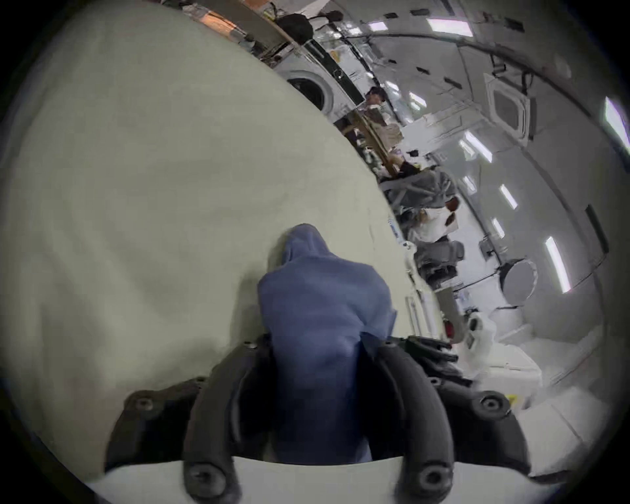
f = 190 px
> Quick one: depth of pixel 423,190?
131.4 centimetres
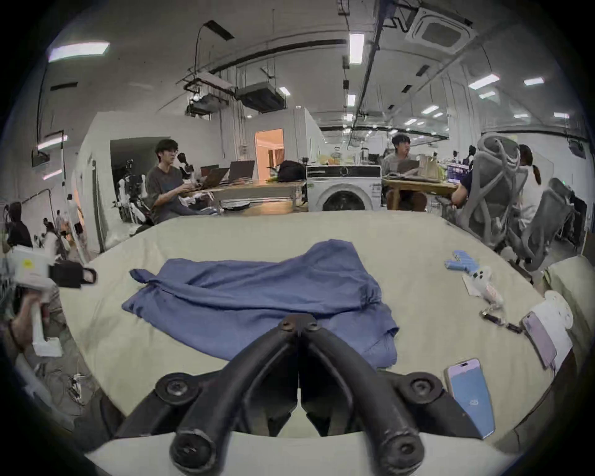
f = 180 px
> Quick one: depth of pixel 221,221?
105.4 centimetres
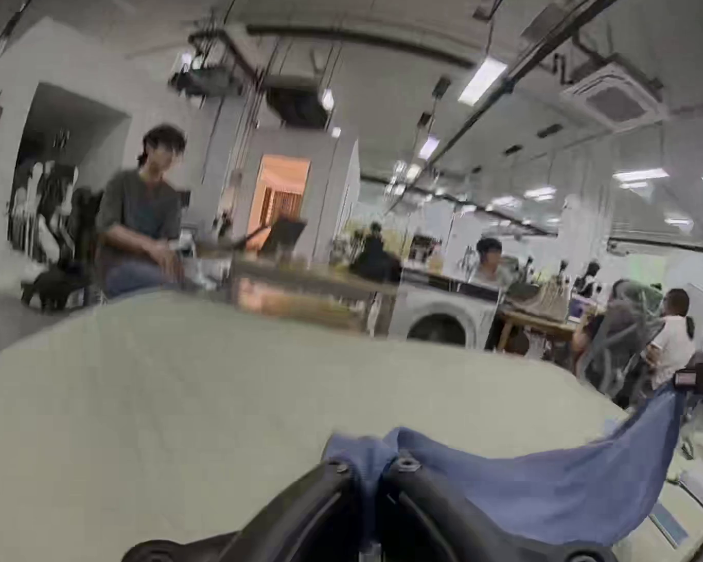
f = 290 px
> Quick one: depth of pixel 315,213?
635.6 centimetres
